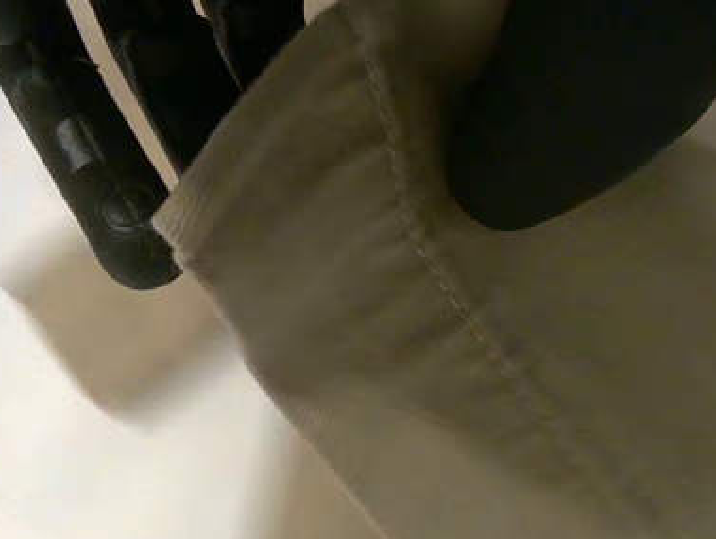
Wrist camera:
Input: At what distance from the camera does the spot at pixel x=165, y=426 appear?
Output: 26.9 centimetres
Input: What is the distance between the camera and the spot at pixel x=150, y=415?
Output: 27.6 centimetres
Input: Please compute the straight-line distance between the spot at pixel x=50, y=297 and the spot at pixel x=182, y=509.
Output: 14.7 centimetres
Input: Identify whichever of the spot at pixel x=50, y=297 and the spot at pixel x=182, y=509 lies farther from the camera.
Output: the spot at pixel x=50, y=297
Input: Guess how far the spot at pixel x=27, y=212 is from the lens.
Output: 39.5 centimetres
